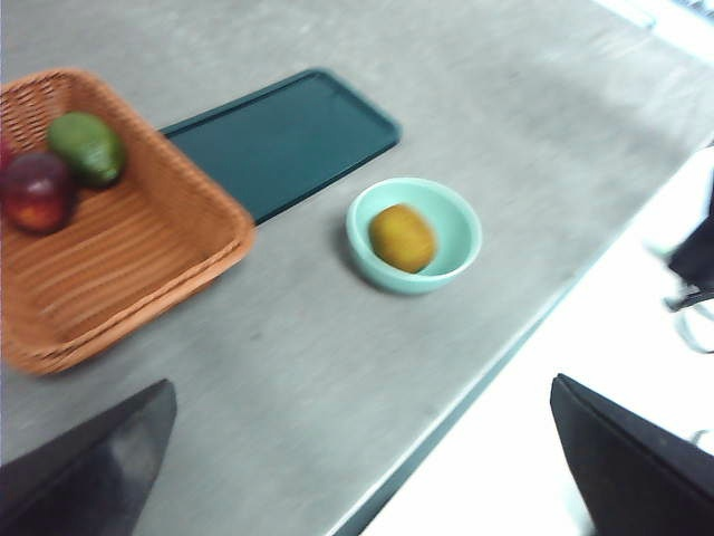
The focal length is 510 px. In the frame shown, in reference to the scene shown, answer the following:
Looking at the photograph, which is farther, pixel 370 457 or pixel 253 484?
pixel 370 457

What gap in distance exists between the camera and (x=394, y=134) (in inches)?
23.89

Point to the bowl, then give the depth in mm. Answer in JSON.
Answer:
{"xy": [450, 202], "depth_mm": 495}

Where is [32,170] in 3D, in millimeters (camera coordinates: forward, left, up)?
(409, 267, 79)

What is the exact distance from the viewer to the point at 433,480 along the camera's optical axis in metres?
0.385

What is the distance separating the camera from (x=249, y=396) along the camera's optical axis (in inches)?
15.63

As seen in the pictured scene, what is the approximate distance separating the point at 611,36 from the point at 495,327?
2.172 feet

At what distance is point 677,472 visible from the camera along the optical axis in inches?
3.11

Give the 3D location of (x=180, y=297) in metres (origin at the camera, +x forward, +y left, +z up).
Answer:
(0.376, 0.137, -0.021)

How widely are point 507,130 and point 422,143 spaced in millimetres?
125

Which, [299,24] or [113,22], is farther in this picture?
[299,24]

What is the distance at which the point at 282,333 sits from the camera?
43.5 centimetres

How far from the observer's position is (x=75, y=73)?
1.630 feet

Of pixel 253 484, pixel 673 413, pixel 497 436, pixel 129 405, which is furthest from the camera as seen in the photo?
pixel 673 413

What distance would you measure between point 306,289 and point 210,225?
0.333 feet

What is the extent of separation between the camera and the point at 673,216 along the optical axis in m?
0.607

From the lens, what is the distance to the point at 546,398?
0.439 meters

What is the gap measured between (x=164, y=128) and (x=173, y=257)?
0.181 metres
